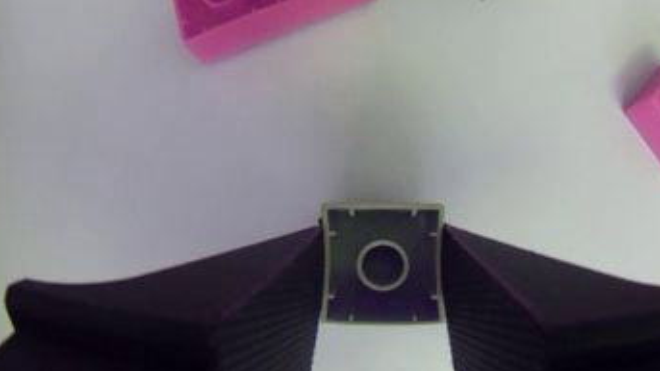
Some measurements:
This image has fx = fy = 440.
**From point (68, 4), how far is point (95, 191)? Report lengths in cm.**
8.1 cm

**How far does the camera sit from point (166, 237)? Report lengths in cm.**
14.0 cm

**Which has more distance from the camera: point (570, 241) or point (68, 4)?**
Point (68, 4)

